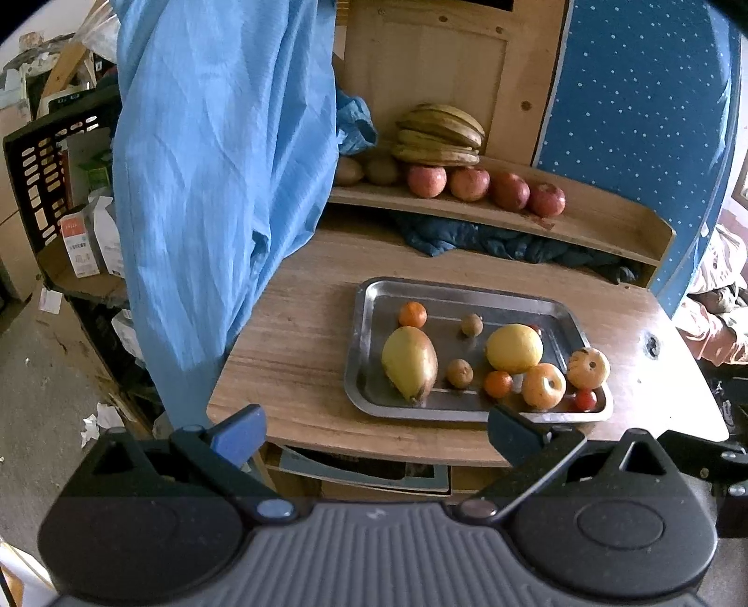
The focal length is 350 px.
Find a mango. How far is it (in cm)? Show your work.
Pixel: (410, 364)
Endpoints: (389, 335), (432, 387)
Span in the image = √((432 - 389)² + (387 - 335)²) = 67 px
True span ≈ 6.3 cm
Distance from the camera = focal length × true span / span in the image = 350 × 6.3 / 67 = 32.9 cm
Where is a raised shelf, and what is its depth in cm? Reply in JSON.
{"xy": [584, 229], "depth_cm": 52.1}
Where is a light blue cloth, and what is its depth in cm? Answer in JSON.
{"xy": [210, 163], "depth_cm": 26.7}
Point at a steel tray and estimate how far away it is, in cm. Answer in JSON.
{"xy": [374, 290], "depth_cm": 42.1}
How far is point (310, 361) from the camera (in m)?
0.346
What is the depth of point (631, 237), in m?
0.534
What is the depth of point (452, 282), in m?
0.471
